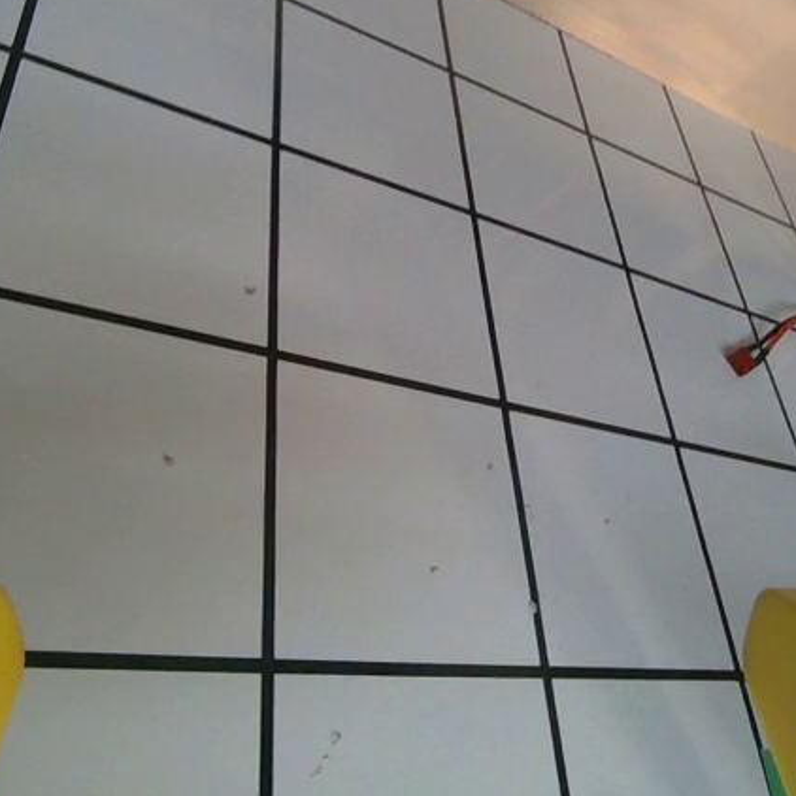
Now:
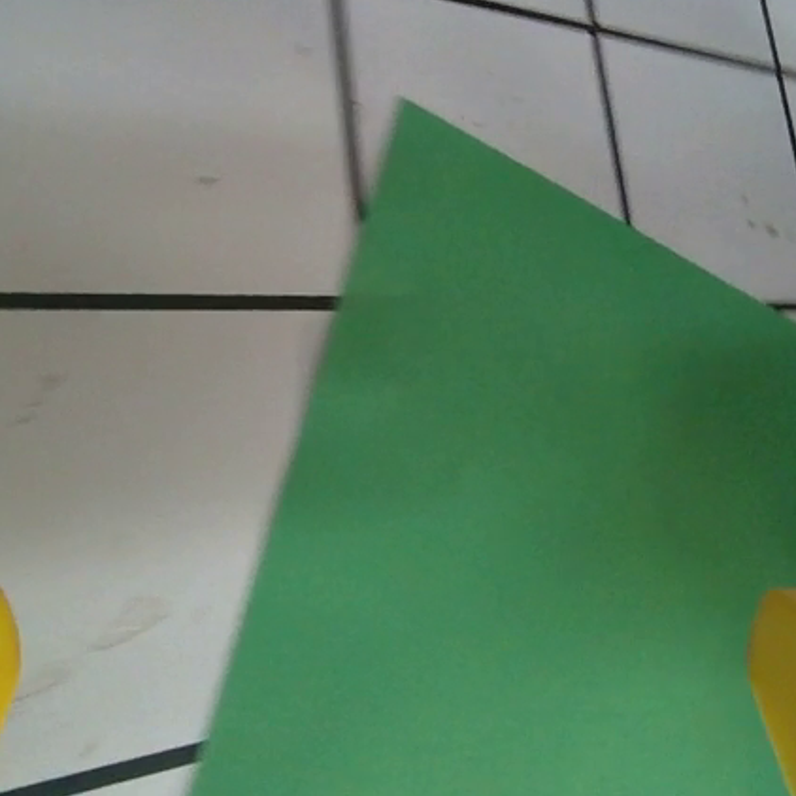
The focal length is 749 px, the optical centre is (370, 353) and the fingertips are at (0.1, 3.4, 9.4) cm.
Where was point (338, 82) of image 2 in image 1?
[515, 490]
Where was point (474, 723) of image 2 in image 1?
out of view
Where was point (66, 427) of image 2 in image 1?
[345, 777]
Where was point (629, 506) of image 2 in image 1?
out of view
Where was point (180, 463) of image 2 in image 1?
out of view
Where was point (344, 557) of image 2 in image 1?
out of view
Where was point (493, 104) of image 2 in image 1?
[616, 504]
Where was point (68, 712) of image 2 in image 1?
out of view
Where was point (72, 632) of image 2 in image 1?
out of view
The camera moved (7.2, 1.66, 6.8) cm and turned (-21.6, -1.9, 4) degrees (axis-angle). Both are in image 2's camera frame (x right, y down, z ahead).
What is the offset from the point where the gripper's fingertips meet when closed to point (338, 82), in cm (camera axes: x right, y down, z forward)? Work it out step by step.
Match in image 1: (515, 490)
Lens distortion: small
With the camera's turn undone = (515, 490) rotated by (21.6, 1.9, -4) degrees = (541, 193)
Disparity in x = 541 − 338 = 203 px
Pixels from centre = 541 − 370 = 171 px
Depth = (focal length × move right − pixels from centre × move ahead) / disparity = (749 × 7.2 − 171 × 6.8) / 203 = (5392.8 − 1162.8) / 203 = 4230 / 203 = 20.8 cm
Right of the camera = (x − centre x) × depth / focal length = (338 − 370) × 20.8 / 749 = -0.9 cm
Down from the camera = (y − centre y) × depth / focal length = (82 − 353) × 20.8 / 749 = -7.5 cm
Offset = (right, down, depth) − fingertips = (-0.9, -7.5, 20.8) − (0.1, 3.4, 9.4) = (-1.0, -10.9, 11.4) cm
Would the fingertips close on that exact spot? no
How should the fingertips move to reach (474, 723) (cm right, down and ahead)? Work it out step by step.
Match in image 1: out of view, so can't triangulate
Depth ≈ 18.9 cm
Right of the camera = (x − centre x) × depth / focal length = (474 − 370) × 18.9 / 749 = 2.6 cm
Down from the camera = (y − centre y) × depth / focal length = (723 − 353) × 18.9 / 749 = 9.3 cm
Offset = (right, down, depth) − fingertips = (2.6, 9.3, 18.9) − (0.1, 3.4, 9.4) = (2.5, 5.9, 9.5) cm
Would the fingertips close on that exact spot? no
